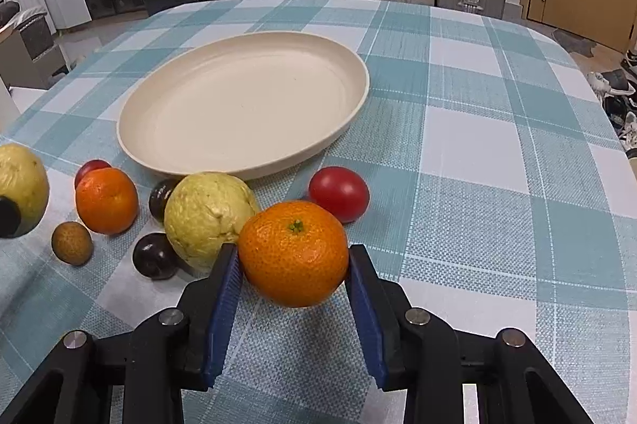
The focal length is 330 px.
Q: The teal checked cloth at <466, 147> lands on which side, right or left, if the image is flipped side-to-side?
A) left
B) right
A: A
Q: Would a student be correct in claiming the camera is closer to the brown longan at <71, 242> than to the orange mandarin at <294, 252>?
A) yes
B) no
A: B
Q: If the camera were centred on the brown longan at <71, 242> and should pan to centre the orange mandarin at <294, 252>, which pan direction would be an error, right or left?
A) left
B) right
A: A
Q: With the photo rotated by one half turn, is the orange mandarin at <294, 252> to the right or left of the brown longan at <71, 242>?
A) left
B) right
A: A
